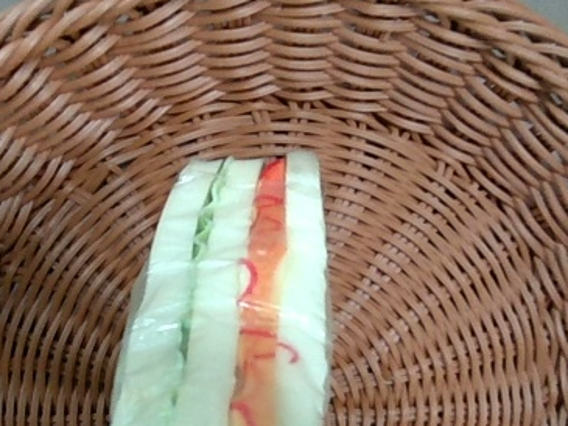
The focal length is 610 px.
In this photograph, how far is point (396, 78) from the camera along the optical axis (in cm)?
21.0

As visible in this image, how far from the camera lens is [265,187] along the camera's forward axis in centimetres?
19.3

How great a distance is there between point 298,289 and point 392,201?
3.13 inches

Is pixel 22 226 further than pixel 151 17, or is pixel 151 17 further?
pixel 22 226

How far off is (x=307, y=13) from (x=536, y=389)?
0.161m

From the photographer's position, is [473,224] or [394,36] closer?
[394,36]

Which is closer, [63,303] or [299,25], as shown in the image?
[299,25]

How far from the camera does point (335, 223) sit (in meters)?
0.223

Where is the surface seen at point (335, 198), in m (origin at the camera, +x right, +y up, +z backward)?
(0.018, 0.005, -0.223)

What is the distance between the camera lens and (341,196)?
8.78 inches

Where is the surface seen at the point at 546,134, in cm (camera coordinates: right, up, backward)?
(8.5, 2.5, -20.1)

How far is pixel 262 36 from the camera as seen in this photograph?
0.652 feet

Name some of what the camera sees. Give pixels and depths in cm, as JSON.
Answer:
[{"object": "sandwich", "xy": [226, 356], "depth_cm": 13.8}]

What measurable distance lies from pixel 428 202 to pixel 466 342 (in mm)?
55

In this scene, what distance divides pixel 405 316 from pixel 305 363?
92 millimetres

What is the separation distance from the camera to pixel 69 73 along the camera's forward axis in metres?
0.187

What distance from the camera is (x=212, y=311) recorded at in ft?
0.490

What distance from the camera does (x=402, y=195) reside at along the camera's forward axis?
22.6 centimetres
